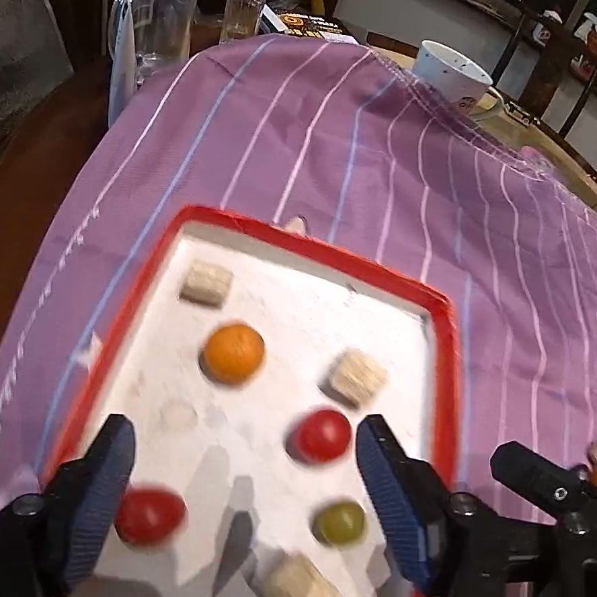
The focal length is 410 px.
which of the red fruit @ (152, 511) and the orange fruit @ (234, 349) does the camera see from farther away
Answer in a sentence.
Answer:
The orange fruit sits farther back.
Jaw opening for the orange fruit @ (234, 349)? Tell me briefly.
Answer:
Approximately 35 mm.
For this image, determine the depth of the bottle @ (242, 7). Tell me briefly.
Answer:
Roughly 481 mm.
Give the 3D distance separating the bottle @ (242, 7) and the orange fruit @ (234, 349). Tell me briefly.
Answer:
Around 532 mm, point to point.
